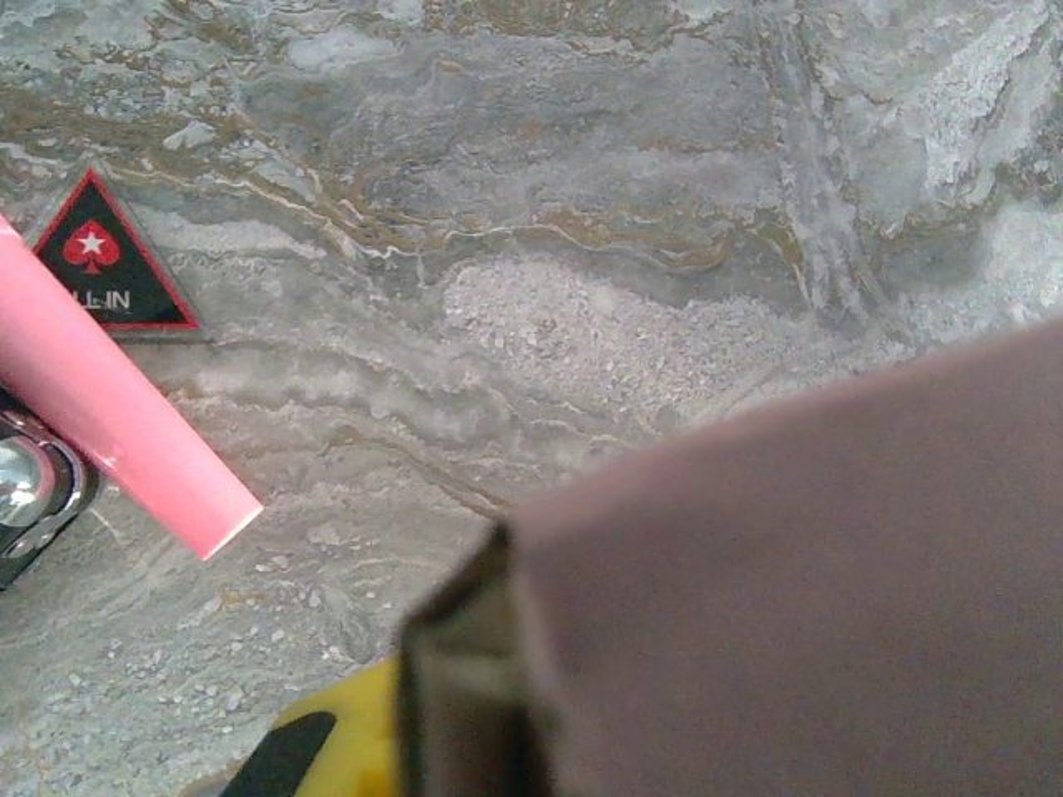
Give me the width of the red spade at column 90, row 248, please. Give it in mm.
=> about 14 mm
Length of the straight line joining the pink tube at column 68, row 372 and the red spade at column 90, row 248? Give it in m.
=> about 0.051 m
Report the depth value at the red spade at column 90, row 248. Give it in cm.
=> about 20.0 cm
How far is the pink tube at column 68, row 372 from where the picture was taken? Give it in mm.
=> about 171 mm
